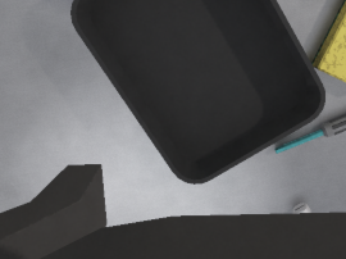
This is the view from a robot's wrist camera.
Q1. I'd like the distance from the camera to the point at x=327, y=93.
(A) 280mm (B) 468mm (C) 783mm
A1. (B) 468mm

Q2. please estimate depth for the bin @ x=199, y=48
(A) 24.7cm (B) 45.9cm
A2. (B) 45.9cm

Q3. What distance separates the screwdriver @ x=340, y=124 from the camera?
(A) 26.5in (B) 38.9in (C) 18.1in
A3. (C) 18.1in

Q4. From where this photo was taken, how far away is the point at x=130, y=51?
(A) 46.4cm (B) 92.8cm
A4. (A) 46.4cm

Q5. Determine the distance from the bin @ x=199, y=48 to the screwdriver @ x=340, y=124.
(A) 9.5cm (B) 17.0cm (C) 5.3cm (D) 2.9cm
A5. (B) 17.0cm

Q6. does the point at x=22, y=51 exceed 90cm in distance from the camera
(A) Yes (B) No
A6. (B) No

